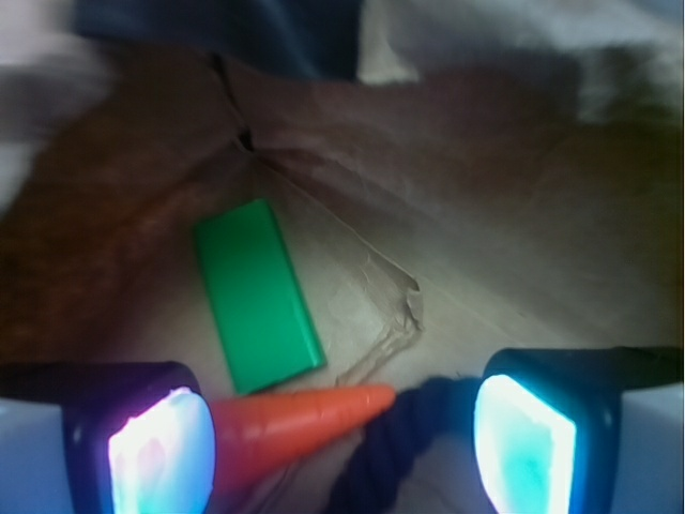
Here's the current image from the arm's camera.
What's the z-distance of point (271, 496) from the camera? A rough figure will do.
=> ~108mm
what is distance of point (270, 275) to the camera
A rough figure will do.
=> ~118mm
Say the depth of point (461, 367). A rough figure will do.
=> ~120mm
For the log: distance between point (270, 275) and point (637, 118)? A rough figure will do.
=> ~101mm
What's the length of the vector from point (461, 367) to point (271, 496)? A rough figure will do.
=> ~75mm
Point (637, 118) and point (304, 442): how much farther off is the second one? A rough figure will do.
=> ~44mm
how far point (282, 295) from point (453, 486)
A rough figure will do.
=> ~83mm
